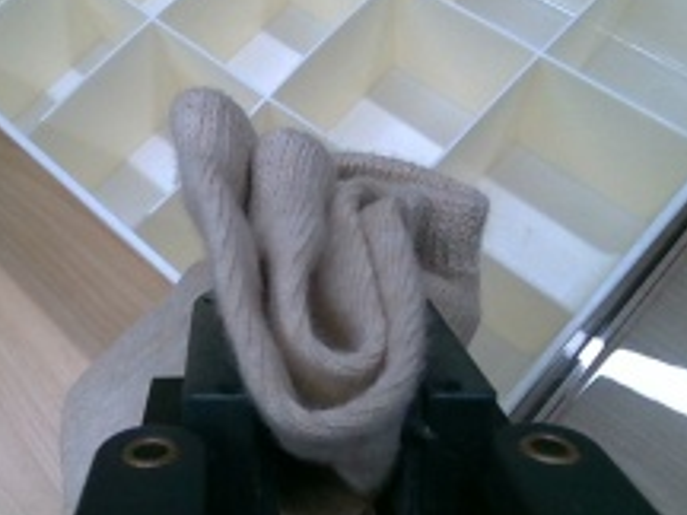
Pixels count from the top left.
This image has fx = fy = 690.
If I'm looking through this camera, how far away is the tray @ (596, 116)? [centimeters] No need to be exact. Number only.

23

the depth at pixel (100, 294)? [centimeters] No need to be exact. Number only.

26

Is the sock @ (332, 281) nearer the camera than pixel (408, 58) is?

yes

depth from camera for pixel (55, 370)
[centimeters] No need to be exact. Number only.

25

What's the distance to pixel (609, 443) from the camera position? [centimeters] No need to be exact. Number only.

23

